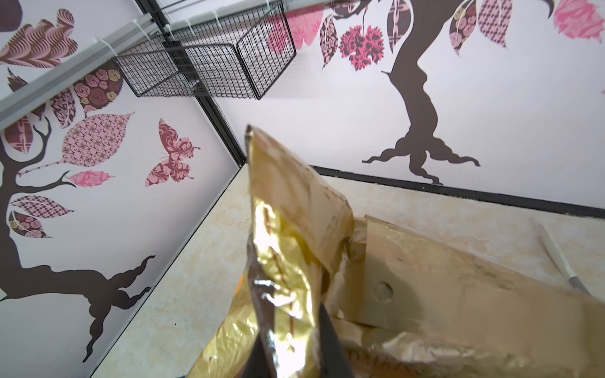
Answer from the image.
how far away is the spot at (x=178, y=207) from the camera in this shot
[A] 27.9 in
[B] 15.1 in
[A] 27.9 in
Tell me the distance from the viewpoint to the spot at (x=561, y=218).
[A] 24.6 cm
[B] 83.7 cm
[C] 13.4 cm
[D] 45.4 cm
[D] 45.4 cm
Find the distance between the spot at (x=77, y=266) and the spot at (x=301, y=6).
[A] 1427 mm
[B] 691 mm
[B] 691 mm
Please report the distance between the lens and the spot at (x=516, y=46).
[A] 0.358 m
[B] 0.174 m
[A] 0.358 m
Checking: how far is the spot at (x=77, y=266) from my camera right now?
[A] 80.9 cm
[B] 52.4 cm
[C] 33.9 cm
[B] 52.4 cm
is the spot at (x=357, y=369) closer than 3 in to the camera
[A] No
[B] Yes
[A] No
